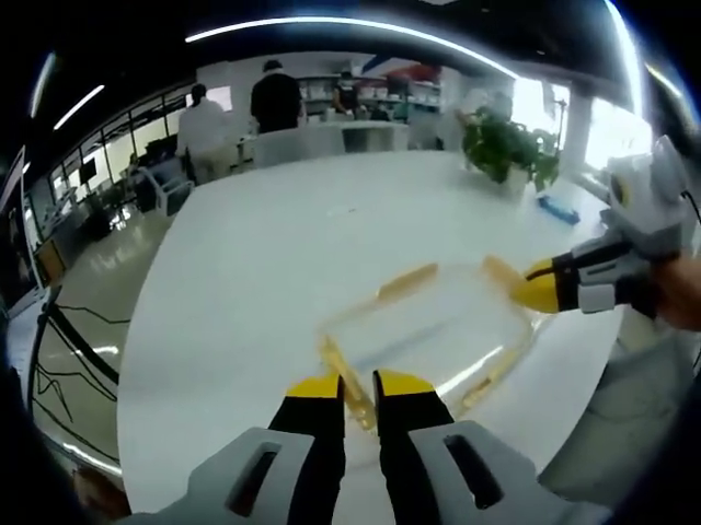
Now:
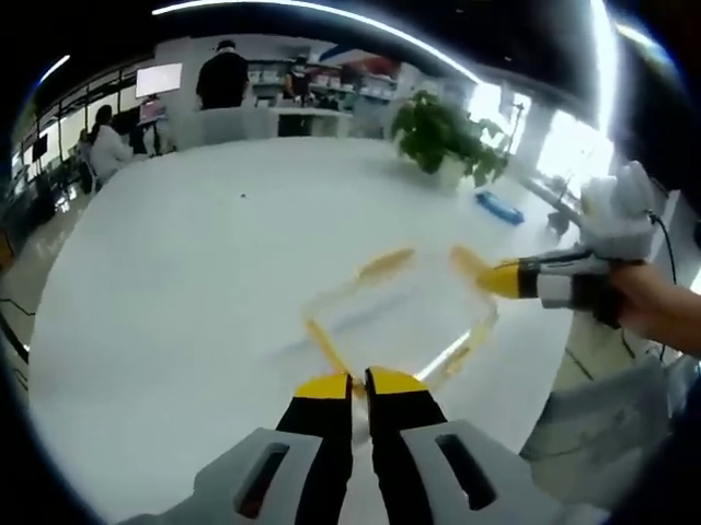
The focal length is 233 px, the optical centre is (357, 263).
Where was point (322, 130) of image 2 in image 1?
[380, 143]
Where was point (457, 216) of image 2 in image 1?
[526, 221]
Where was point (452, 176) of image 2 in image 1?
[518, 184]
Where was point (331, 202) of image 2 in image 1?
[428, 215]
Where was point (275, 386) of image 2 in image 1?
[428, 356]
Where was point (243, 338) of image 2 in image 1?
[396, 324]
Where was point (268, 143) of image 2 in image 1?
[346, 161]
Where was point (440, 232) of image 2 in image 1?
[517, 236]
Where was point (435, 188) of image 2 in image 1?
[501, 197]
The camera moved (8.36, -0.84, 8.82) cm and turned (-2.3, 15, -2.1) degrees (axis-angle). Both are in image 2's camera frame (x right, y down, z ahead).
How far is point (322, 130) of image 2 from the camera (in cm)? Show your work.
Same point in image 1: (380, 143)
Lens distortion: too large to triangulate
Depth ≈ 272.6 cm
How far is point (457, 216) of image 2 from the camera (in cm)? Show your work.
Same point in image 1: (526, 221)
Lens distortion: too large to triangulate
Depth ≈ 53.4 cm
